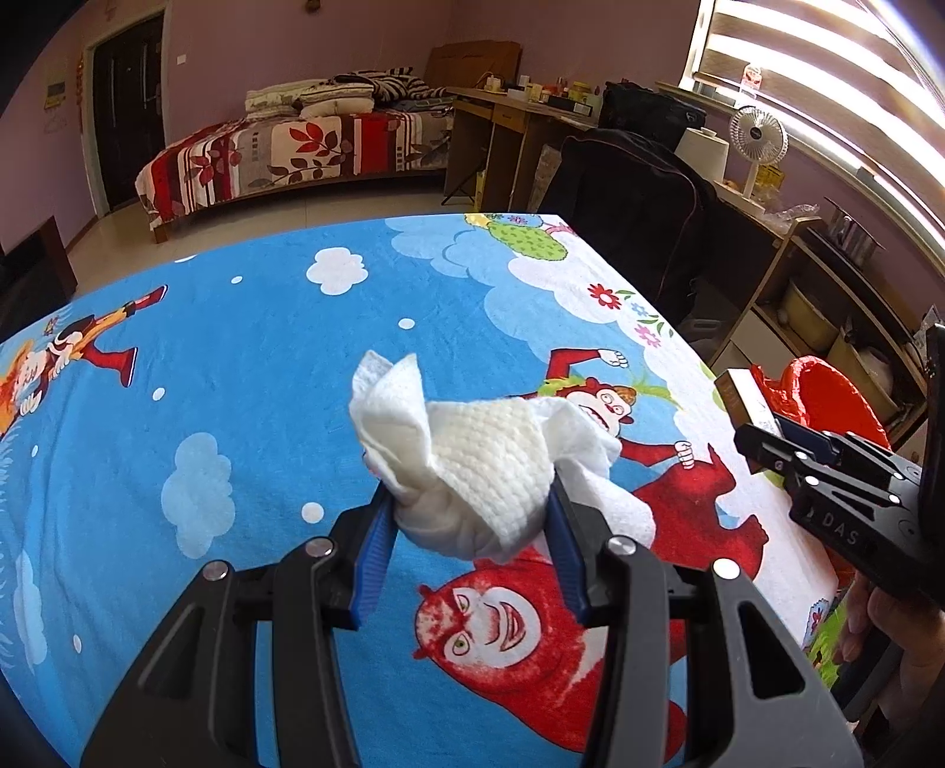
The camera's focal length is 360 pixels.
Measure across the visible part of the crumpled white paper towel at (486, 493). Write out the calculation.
Physical span ≈ 5.3 cm
Edge pixels: (467, 560), (515, 397)
Apparent span = √((515 - 467)² + (560 - 397)²) = 170 px
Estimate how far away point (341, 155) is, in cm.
162.6
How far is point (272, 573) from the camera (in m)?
0.069
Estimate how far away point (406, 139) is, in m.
1.700
